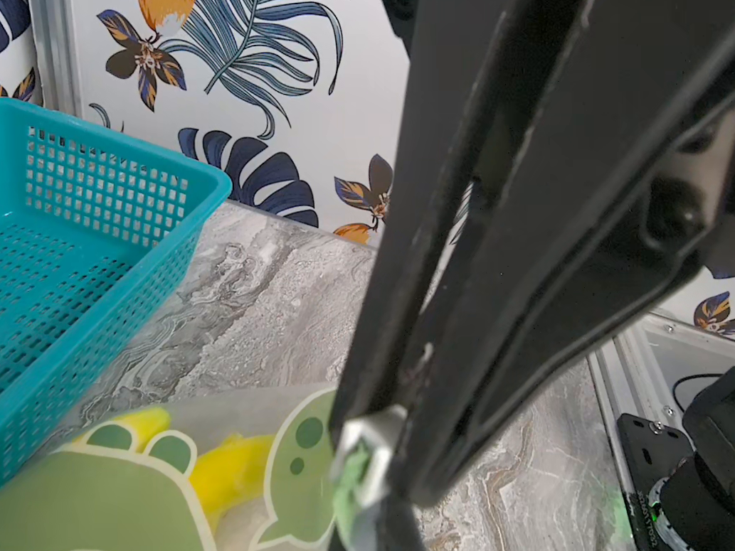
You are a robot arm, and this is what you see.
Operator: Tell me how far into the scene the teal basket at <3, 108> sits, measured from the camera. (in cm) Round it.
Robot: 46 centimetres.
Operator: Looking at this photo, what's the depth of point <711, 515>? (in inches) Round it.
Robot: 14 inches.
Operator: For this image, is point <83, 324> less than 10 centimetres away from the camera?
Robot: No.
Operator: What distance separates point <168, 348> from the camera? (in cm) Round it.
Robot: 43 centimetres.
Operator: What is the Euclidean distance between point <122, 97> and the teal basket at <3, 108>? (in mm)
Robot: 207 millimetres.
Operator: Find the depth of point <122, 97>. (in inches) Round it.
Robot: 25 inches.
